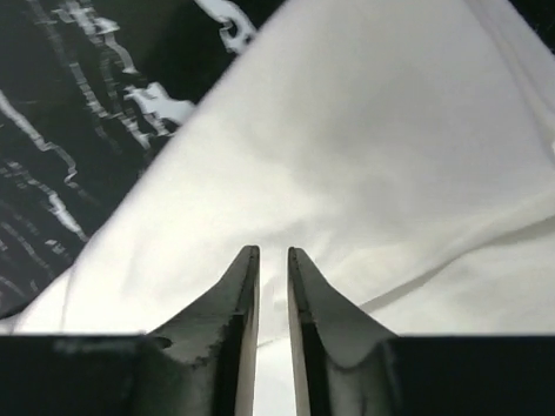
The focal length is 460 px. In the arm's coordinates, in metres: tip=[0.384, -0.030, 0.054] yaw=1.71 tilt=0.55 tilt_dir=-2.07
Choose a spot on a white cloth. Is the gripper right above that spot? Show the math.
White cloth: pixel (396, 133)
Going straight down, the gripper lands at: (321, 195)
Offset right in the picture ≈ 0.027 m
Offset up in the picture ≈ 0.031 m
Picture right, in the arm's axes = (cos(yaw), sin(yaw)) = (cos(1.71), sin(1.71)) = (-0.139, 0.990)
Picture up, in the arm's axes = (-sin(yaw), cos(yaw)) = (-0.990, -0.139)
Move = offset right · picture right + offset up · picture up = 0.027 · (-0.139, 0.990) + 0.031 · (-0.990, -0.139) = (-0.034, 0.022) m
New position = tip + move = (0.384, -0.030) + (-0.034, 0.022) = (0.350, -0.008) m
Distance to move = √((-0.034)² + 0.022²) = 0.040 m
Lined up (within 0.02 m)? 0.040 ≥ 0.02, so no
